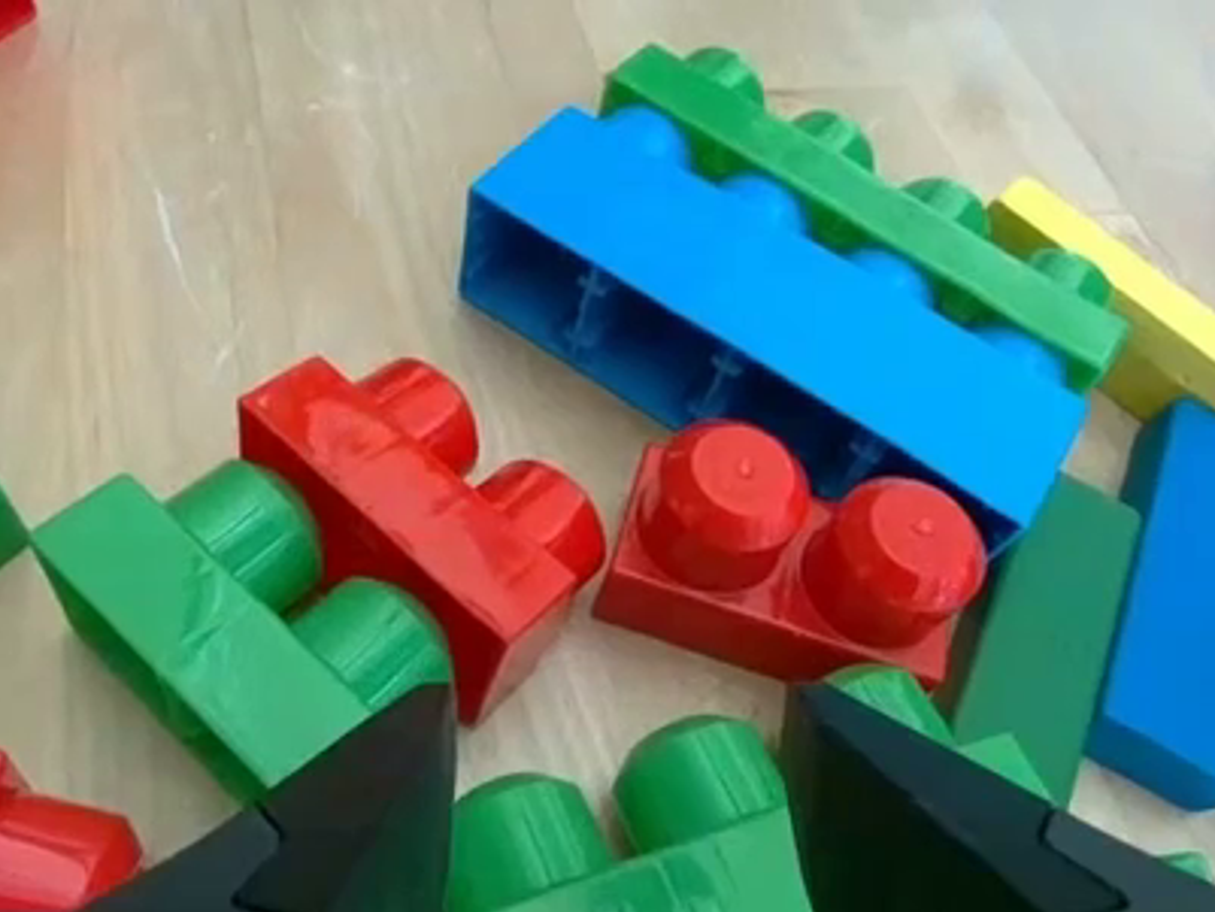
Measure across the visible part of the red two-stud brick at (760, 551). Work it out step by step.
Physical size: about 5.8 cm
Edges: (628, 508), (954, 614)
Size in the image = sqrt((954 - 628)^2 + (614 - 508)^2) = 343 px
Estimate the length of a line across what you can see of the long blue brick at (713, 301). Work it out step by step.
Physical size: about 12.5 cm
Edges: (491, 168), (1039, 497)
Size in the image = sqrt((1039 - 491)^2 + (497 - 168)^2) = 639 px
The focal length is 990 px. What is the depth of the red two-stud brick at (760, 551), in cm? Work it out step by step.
Distance from the camera = focal length * physical size / size in the image = 990 * 5.8 / 343 = 16.7 cm
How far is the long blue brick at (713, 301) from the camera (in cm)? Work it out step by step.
Distance from the camera = focal length * physical size / size in the image = 990 * 12.5 / 639 = 19.4 cm
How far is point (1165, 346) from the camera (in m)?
0.22
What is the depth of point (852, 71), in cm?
29.1
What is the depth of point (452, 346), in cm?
21.9
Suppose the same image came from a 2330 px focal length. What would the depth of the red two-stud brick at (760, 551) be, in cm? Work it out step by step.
Distance from the camera = focal length * physical size / size in the image = 2330 * 5.8 / 343 = 39.4 cm
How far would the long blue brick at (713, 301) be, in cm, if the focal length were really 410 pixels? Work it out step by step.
Distance from the camera = focal length * physical size / size in the image = 410 * 12.5 / 639 = 8.0 cm
